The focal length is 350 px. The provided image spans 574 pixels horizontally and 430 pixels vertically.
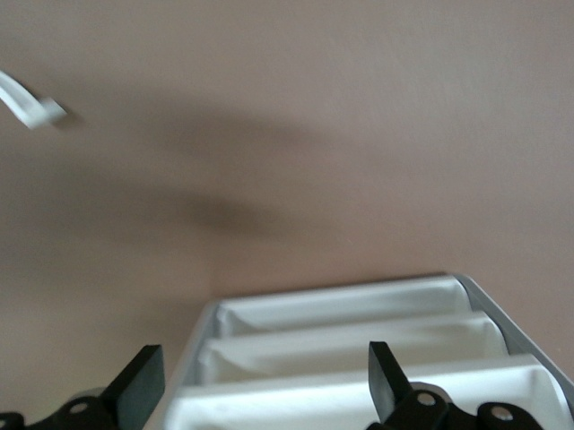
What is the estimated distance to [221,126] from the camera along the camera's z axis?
32.6 centimetres

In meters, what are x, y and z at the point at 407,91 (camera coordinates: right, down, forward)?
(0.107, -0.115, 0.313)

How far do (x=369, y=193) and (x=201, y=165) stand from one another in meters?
0.17

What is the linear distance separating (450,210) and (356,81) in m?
0.16

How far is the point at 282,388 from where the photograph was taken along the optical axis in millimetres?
236

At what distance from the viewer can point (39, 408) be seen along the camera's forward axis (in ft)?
1.47

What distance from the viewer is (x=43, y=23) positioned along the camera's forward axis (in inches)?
11.70

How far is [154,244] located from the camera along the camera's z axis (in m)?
0.37

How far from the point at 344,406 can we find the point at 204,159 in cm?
24.3

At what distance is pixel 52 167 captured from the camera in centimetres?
34.0

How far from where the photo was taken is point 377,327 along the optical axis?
0.979 ft

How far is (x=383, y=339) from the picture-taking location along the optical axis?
29.8 centimetres

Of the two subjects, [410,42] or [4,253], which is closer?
[410,42]

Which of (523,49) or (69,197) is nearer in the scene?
(523,49)

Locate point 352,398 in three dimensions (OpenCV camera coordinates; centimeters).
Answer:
(4.2, 12.2, 23.4)

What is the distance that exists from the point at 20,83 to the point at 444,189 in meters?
0.41

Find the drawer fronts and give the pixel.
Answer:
[265, 376]

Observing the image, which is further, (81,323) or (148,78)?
(81,323)
